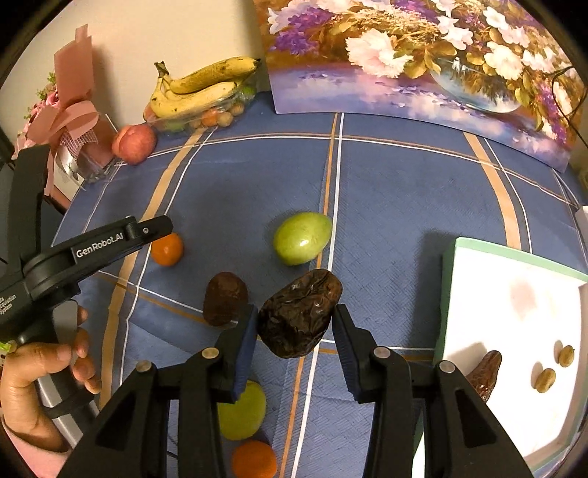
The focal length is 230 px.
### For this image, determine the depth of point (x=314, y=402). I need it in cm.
14.1 centimetres

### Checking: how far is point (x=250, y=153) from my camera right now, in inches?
10.2 inches

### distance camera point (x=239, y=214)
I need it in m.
0.221 metres

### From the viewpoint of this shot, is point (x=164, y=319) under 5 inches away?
no

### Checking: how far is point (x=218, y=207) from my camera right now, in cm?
23.0 centimetres

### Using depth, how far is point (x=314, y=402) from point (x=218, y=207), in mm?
206 millimetres

